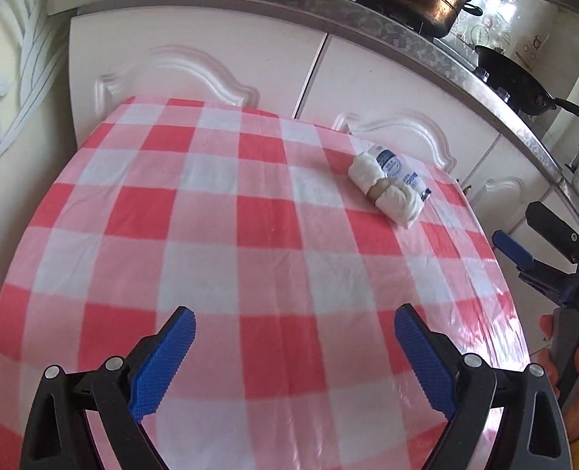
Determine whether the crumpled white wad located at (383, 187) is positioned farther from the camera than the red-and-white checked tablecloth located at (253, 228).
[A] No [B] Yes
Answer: [B]
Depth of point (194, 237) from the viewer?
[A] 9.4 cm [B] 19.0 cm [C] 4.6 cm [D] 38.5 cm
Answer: [B]
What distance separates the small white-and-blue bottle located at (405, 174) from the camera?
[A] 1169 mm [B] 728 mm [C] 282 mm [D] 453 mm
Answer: [C]
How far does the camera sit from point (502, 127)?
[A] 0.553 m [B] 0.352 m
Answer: [B]
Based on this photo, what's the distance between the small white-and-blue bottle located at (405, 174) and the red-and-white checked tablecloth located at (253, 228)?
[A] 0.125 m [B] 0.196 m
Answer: [B]
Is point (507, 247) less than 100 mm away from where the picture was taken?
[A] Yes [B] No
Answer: [B]
